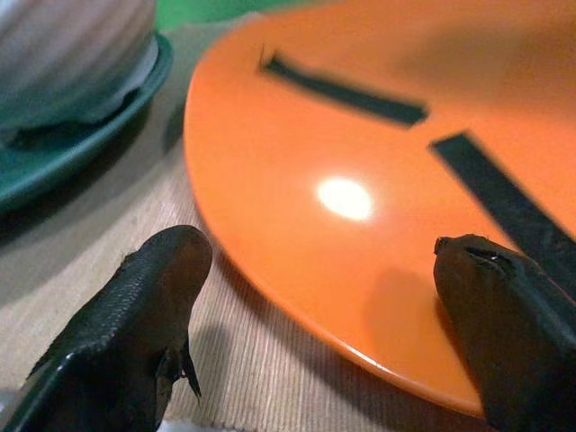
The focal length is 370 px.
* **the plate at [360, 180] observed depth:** 0.140 m
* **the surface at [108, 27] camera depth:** 0.154 m
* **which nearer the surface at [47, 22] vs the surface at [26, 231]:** the surface at [47, 22]
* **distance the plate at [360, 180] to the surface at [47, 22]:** 0.128 m
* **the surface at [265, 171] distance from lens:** 0.139 m
